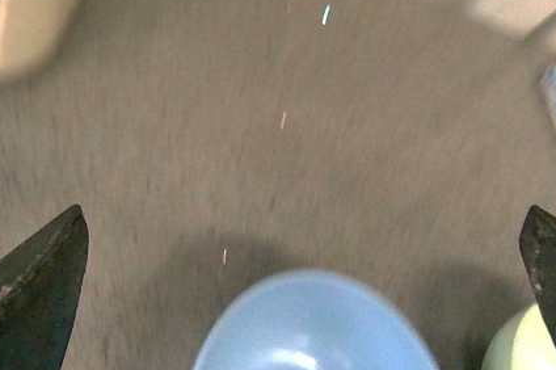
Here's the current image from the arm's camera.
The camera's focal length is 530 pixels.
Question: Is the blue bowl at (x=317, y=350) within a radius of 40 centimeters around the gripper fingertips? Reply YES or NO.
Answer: YES.

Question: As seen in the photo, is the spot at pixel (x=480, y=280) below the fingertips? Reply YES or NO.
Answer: YES.

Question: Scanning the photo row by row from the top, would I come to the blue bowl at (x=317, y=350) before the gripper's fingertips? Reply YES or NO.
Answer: NO.

